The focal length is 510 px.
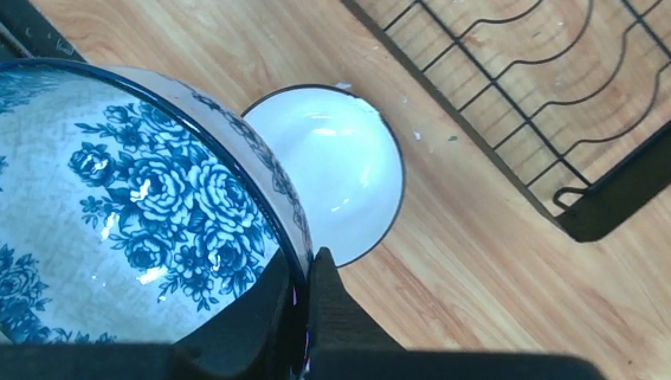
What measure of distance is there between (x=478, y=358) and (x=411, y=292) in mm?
366

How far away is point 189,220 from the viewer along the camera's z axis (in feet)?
0.59

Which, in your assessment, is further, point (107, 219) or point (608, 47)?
point (608, 47)

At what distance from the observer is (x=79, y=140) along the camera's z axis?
163 millimetres

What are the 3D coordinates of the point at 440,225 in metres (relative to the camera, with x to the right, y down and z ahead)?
(0.077, 0.026, 0.377)

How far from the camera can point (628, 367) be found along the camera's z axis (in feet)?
1.34

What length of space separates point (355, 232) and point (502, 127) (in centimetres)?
12.9

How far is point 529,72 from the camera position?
0.34m

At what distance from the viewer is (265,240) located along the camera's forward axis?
0.550 feet

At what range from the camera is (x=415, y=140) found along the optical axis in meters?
0.36

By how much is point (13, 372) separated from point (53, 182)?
0.514 ft

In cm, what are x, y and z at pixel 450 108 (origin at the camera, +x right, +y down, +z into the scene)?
(7.2, -5.1, 32.0)

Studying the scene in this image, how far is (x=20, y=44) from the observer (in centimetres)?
34.4

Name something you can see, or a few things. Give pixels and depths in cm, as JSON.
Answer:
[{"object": "blue-flowered bowl", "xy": [99, 205], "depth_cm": 18.0}]

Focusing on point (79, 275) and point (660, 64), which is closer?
point (79, 275)

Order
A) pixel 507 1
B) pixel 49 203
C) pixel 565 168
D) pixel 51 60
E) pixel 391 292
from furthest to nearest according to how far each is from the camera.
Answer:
1. pixel 391 292
2. pixel 565 168
3. pixel 507 1
4. pixel 49 203
5. pixel 51 60

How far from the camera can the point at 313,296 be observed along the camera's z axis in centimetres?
10.2

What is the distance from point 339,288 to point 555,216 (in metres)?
0.29
